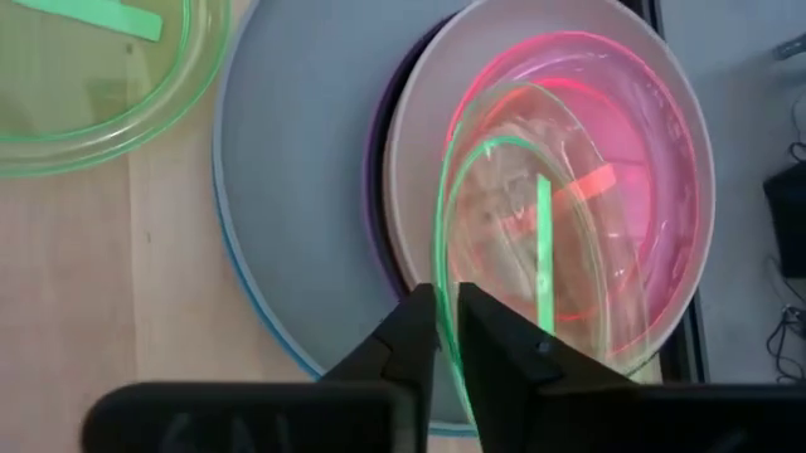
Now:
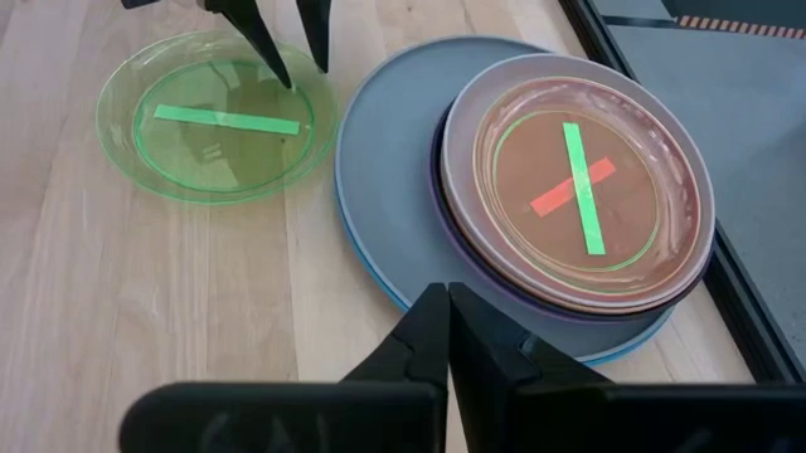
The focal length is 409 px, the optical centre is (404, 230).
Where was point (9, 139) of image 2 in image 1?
out of view
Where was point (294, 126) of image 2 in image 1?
[152, 24]
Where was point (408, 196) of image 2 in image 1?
[331, 182]
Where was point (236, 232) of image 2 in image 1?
[33, 216]
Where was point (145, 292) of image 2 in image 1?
out of view
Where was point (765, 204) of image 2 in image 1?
hidden
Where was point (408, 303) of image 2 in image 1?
[307, 361]
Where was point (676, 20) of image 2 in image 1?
out of view
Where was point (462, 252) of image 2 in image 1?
[394, 297]
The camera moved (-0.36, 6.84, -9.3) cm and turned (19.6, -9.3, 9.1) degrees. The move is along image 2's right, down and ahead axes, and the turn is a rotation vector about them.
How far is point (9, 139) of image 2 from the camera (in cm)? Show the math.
Match in image 1: out of view, so can't triangulate
Depth ~ 25.7 cm
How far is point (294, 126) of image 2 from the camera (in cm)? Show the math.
Match in image 1: (152, 24)
Lens distortion: small
Corrected for the turn = (152, 24) rotated by (-19.6, 9.3, -9.1) degrees = (238, 217)
Parallax in y = 217 - 126 = 91 px
Pixels from centre = 217 - 230 = -13 px
Depth = (focal length * move down - pixels from centre * move ahead) / parallax = (409 * 6.84 - (-13) * (-9.3)) / 91 = (2797.56 - 120.9) / 91 = 2676.66 / 91 = 29.4 cm
